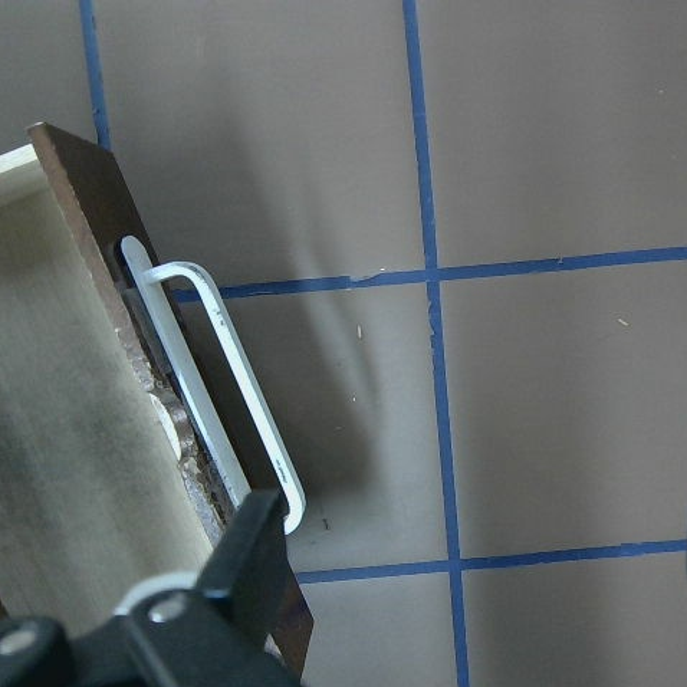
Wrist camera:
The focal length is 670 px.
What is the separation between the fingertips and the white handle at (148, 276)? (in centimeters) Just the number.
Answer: 27
